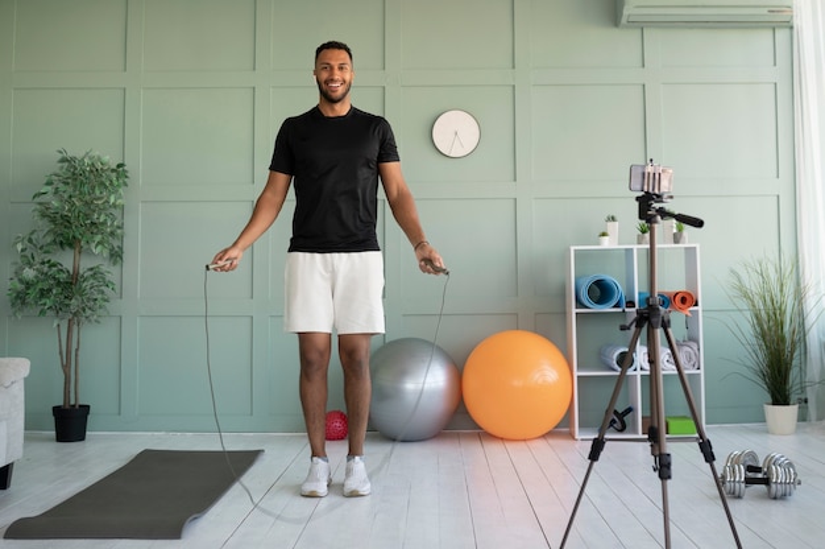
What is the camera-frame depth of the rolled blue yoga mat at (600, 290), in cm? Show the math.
Edges: (575, 292), (623, 292)
Real size across the view ≈ 25.4 cm
Size in the image = 623 - 575 = 48 px
Focal length ≈ 730 px
Depth = focal length × real size / size in the image = 730 × 25.4 / 48 = 386.3 cm
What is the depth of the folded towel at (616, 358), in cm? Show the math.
Edges: (599, 356), (639, 356)
Real size across the view ≈ 20.5 cm
Size in the image = 639 - 599 = 40 px
Depth = focal length × real size / size in the image = 730 × 20.5 / 40 = 374.1 cm
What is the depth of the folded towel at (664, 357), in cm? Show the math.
Edges: (637, 359), (673, 359)
Real size across the view ≈ 18.6 cm
Size in the image = 673 - 637 = 36 px
Depth = focal length × real size / size in the image = 730 × 18.6 / 36 = 377.2 cm
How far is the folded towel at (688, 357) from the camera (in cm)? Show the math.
Edges: (686, 340), (692, 370)
Real size across the view ≈ 16.0 cm
Size in the image = √((692 - 686)² + (370 - 340)²) = 31 px
Depth = focal length × real size / size in the image = 730 × 16.0 / 31 = 376.8 cm
